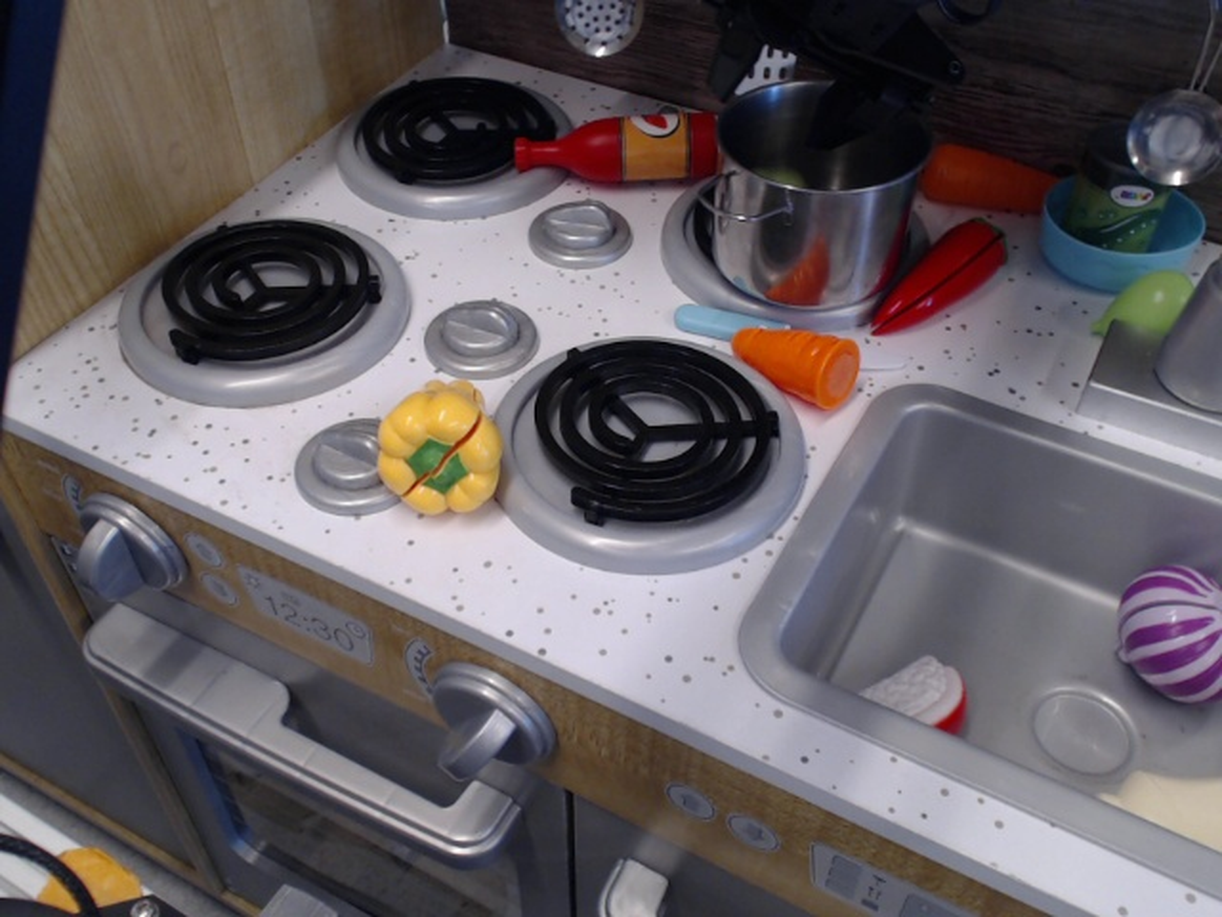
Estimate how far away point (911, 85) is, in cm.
46.2
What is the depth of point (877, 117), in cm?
46.4
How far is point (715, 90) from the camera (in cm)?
48.4
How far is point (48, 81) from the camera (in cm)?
13.7
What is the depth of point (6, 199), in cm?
14.0
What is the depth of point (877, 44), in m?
0.430
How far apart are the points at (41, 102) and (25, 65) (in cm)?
0.5
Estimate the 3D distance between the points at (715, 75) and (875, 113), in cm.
6.7
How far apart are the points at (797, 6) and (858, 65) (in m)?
0.041
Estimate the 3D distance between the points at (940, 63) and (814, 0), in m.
0.056
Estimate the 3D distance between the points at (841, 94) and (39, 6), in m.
0.401
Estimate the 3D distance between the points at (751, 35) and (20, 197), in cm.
35.1
